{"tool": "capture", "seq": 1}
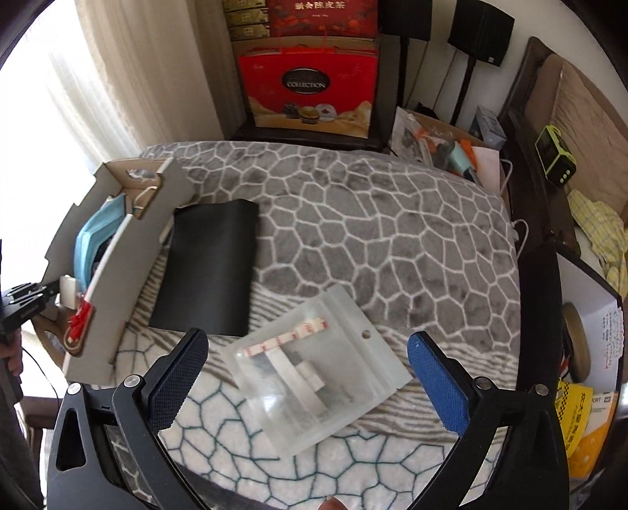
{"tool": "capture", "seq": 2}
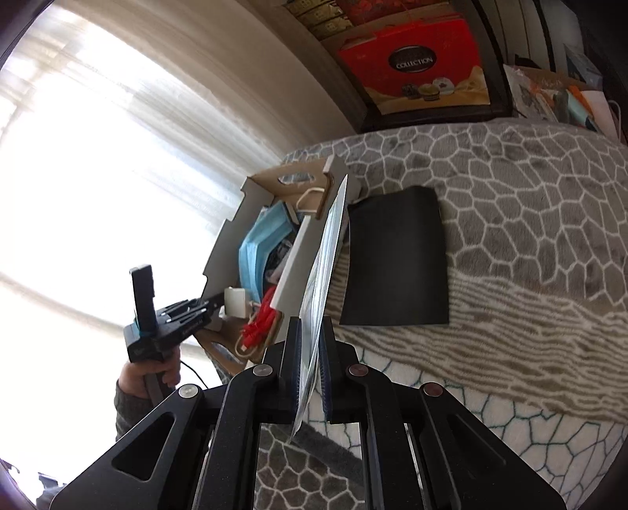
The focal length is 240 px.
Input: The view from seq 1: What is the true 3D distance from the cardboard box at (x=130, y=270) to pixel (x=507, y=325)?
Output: About 15.0 inches apart.
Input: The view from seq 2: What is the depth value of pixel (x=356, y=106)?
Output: Around 24.7 inches.
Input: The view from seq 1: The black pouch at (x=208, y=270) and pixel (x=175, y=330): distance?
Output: Looks like 2.6 inches.
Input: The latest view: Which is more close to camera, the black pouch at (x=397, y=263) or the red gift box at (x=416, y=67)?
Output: It looks like the black pouch is nearer.
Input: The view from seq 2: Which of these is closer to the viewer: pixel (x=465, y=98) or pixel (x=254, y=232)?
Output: Pixel (x=254, y=232) is closer.
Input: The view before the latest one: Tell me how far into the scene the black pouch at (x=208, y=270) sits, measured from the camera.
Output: 8.5 inches from the camera.
